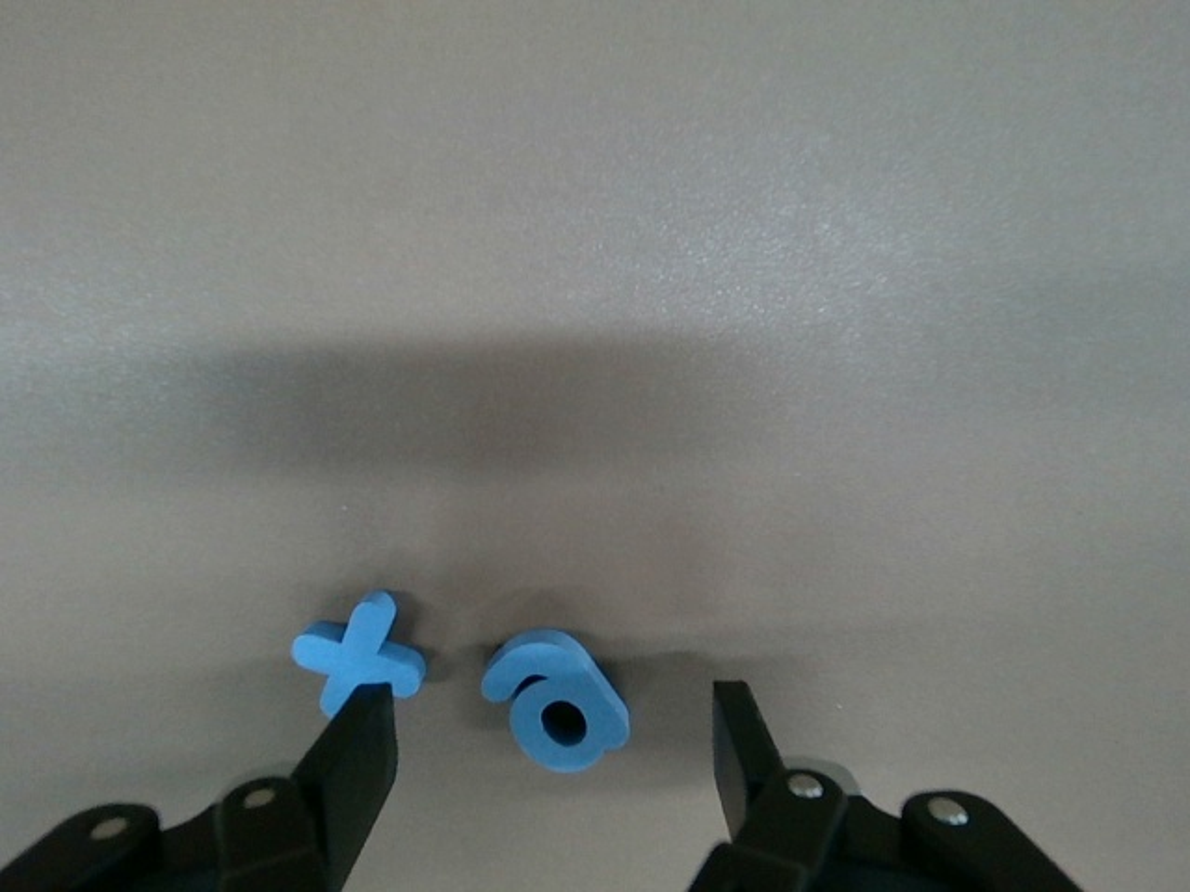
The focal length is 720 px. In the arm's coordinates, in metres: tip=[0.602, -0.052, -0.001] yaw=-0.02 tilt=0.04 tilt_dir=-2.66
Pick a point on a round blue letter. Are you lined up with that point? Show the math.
Round blue letter: pixel (555, 699)
Spot straight below the gripper: (551, 710)
Offset right in the image ≈ 0.001 m
Offset up in the image ≈ 0.003 m
Image right, in the arm's axes = (cos(yaw), sin(yaw)) = (cos(-0.02), sin(-0.02)) = (1.000, -0.020)
Image up, in the arm's axes = (-sin(yaw), cos(yaw)) = (0.020, 1.000)
Move = offset right · image right + offset up · image up = 0.001 · (1.000, -0.020) + 0.003 · (0.020, 1.000) = (0.001, 0.003) m
Goal = tip + move = (0.602, -0.052) + (0.001, 0.003) = (0.603, -0.049) m
Length of the move = √(0.001² + 0.003²) = 0.003 m
Lined up (within 0.02 m)? 0.003 < 0.02, so yes
